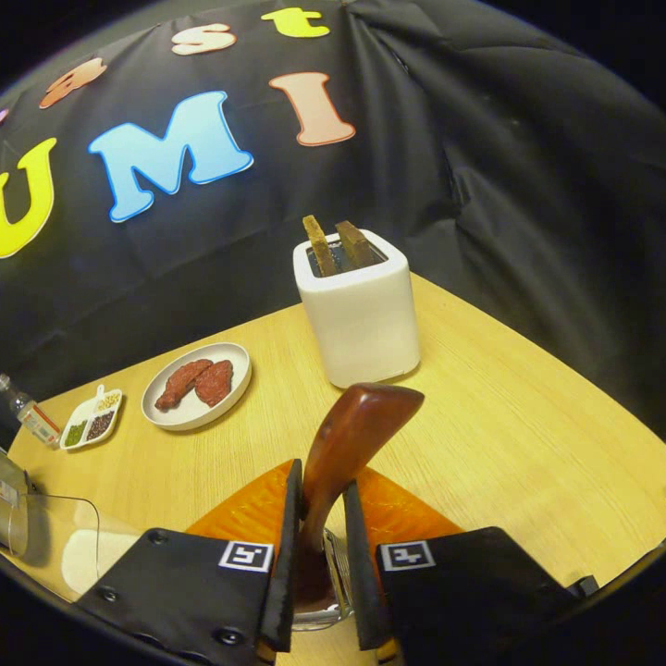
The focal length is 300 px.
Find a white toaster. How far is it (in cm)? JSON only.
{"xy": [359, 311], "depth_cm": 30.5}
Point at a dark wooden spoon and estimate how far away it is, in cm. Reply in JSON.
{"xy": [361, 425], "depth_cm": 9.9}
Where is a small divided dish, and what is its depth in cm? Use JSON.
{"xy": [92, 421], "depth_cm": 43.5}
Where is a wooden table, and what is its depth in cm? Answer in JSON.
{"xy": [513, 425], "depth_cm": 25.2}
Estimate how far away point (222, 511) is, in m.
0.091
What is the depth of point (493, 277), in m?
0.710
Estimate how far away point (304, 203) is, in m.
0.686
